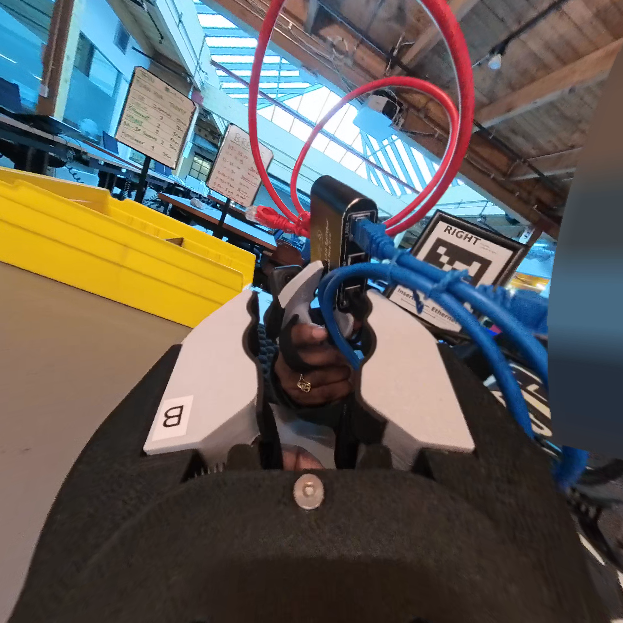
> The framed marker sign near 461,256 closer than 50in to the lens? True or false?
true
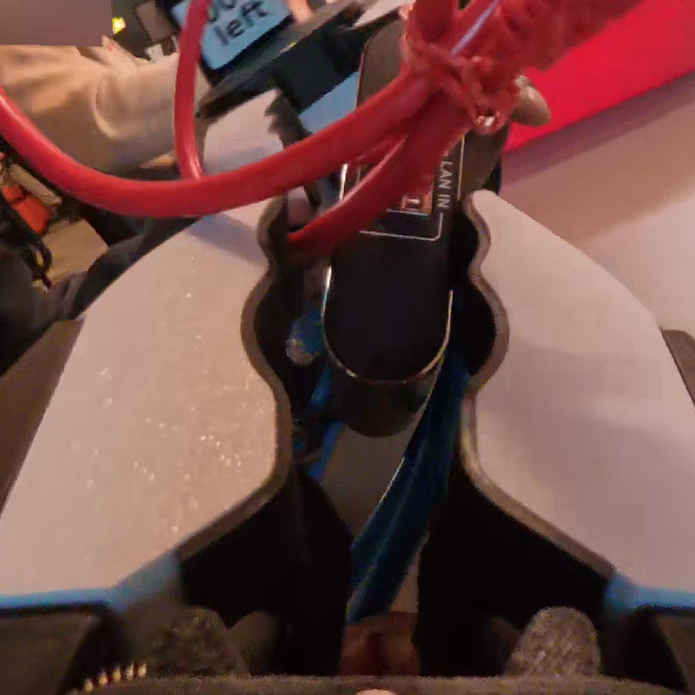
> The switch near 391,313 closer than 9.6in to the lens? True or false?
true
